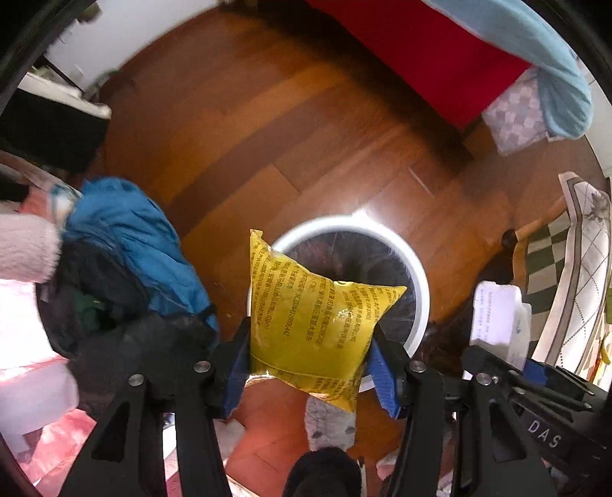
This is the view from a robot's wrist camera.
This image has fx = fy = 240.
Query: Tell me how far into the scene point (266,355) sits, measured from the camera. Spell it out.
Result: ten centimetres
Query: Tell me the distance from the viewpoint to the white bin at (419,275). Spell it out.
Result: twenty-nine centimetres
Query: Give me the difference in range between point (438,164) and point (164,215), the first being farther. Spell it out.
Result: sixteen centimetres
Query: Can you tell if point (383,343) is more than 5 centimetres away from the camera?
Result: yes
